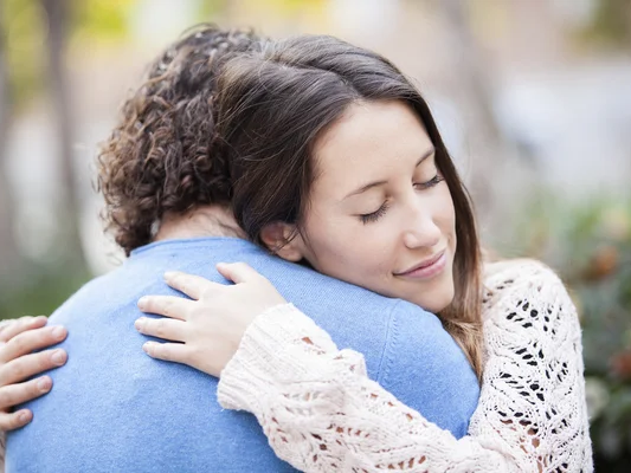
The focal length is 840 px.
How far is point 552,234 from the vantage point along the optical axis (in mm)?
3828

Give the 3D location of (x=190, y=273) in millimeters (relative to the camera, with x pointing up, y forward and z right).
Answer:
(-77, 1719, -258)

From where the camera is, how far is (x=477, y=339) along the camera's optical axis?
5.88 ft

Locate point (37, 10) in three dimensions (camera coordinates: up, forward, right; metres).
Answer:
(2.13, 7.86, -2.62)

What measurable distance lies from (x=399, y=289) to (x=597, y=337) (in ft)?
5.13

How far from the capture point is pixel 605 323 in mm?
3139

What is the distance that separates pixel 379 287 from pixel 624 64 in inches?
950

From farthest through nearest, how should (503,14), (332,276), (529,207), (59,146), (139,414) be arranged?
(503,14)
(59,146)
(529,207)
(332,276)
(139,414)

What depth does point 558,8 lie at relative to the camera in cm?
2317

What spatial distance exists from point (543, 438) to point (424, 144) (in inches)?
25.9

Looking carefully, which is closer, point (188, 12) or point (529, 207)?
point (529, 207)

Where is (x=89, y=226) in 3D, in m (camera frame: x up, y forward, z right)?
(0.14, 11.64, -3.15)

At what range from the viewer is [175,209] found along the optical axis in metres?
1.94

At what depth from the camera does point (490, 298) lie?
6.64ft

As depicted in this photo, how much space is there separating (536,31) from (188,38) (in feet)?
82.0

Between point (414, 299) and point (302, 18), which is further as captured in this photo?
point (302, 18)

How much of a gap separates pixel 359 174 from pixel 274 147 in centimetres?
19

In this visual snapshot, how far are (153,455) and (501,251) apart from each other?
2.79m

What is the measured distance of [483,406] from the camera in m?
1.61

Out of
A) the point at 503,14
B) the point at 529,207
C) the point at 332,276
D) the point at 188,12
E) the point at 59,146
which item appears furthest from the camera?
the point at 503,14

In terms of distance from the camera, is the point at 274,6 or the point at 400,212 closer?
the point at 400,212

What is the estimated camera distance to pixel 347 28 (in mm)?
18820

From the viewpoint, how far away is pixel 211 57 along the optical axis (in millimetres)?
2027
